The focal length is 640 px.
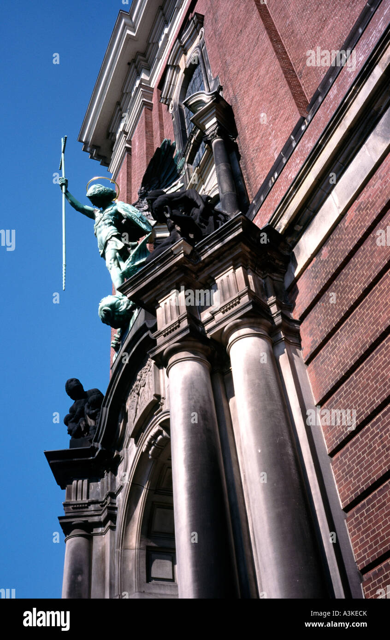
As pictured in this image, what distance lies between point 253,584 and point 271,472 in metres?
1.12

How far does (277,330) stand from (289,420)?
128 centimetres

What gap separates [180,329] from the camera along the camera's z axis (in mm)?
8102

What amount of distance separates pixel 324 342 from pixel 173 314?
2112 millimetres

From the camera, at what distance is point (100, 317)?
12.5 meters

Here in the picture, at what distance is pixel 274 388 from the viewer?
715 centimetres

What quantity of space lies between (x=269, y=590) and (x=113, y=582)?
187 inches

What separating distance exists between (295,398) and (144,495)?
155 inches

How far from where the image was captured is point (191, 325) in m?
8.12

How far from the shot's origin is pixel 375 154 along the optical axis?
7102 mm

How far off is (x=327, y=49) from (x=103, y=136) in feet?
51.6

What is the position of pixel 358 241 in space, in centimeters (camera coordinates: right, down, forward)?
(182, -87, 712)

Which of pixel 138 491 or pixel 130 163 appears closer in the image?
pixel 138 491

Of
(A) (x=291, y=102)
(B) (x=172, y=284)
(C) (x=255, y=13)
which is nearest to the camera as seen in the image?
(B) (x=172, y=284)

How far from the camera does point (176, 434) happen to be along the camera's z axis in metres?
7.36

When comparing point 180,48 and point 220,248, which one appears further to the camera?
point 180,48

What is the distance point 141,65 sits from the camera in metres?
23.1

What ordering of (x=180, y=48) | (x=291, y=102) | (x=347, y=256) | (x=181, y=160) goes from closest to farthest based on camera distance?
(x=347, y=256)
(x=291, y=102)
(x=181, y=160)
(x=180, y=48)

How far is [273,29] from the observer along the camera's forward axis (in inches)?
494

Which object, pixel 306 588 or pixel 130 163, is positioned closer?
pixel 306 588

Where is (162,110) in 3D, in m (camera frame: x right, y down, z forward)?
(-1.07, -7.00, 21.34)

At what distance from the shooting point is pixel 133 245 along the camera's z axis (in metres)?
13.8

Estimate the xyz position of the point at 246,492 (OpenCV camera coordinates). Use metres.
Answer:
(0.57, 1.91, 7.07)
